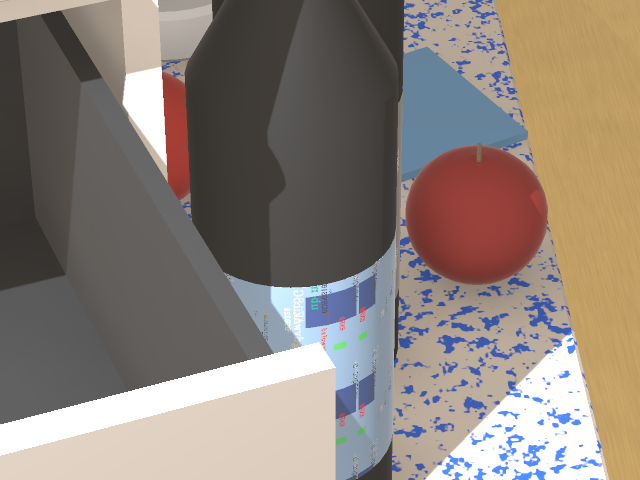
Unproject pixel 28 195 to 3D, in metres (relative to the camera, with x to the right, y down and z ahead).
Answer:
(-0.120, -0.018, 0.955)

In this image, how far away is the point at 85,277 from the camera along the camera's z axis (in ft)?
2.941

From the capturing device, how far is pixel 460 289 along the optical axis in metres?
1.220

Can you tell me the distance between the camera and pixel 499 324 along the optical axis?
119.6cm

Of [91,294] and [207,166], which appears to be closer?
[91,294]

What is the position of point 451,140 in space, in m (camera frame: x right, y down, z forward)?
(0.075, -0.057, 1.323)

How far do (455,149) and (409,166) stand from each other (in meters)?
0.094

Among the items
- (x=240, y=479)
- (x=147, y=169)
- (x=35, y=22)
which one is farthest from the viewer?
(x=35, y=22)

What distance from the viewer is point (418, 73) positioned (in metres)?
1.381

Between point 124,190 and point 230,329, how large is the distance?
4.24 inches

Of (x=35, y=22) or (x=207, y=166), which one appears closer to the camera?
(x=35, y=22)

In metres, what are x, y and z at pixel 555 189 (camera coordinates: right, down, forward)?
(0.284, -0.061, 2.803)

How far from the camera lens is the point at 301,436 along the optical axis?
0.664 metres

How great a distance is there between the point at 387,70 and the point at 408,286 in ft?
0.963

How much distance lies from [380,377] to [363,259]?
0.073 m

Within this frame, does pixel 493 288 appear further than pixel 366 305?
Yes

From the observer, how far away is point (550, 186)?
280.8 centimetres

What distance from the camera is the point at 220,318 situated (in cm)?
72.0

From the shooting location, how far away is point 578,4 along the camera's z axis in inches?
124.22

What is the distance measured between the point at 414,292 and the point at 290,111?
314 millimetres

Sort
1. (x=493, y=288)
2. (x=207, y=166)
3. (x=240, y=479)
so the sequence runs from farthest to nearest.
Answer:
1. (x=493, y=288)
2. (x=207, y=166)
3. (x=240, y=479)

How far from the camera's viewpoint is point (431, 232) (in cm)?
118.9

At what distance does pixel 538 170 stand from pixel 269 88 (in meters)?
1.938
